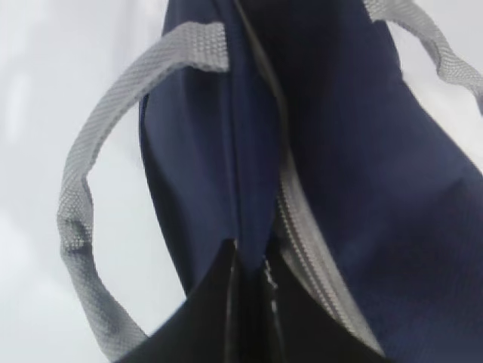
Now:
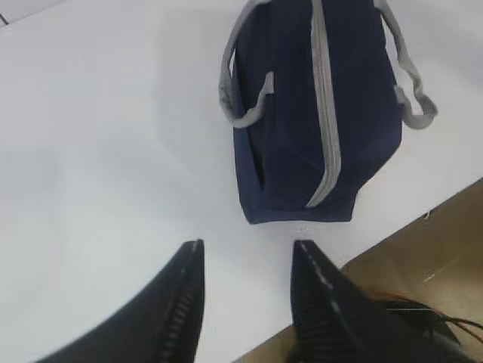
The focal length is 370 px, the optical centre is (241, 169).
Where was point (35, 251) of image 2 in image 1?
out of view
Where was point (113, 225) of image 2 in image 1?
out of view
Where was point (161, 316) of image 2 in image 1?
on the gripper
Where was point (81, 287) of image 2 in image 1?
out of view
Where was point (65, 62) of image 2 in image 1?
out of view
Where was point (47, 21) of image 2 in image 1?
out of view
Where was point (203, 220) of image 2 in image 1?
out of view
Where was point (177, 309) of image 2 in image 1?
on the gripper
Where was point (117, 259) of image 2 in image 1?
out of view
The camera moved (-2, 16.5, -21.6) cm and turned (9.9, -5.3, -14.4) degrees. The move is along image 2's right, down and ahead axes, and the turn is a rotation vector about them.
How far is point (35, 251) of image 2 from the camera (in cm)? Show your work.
Same point in image 1: out of view, so can't triangulate
Depth ≈ 47.4 cm
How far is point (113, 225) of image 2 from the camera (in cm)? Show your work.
Same point in image 1: out of view, so can't triangulate
Depth ≈ 48.7 cm
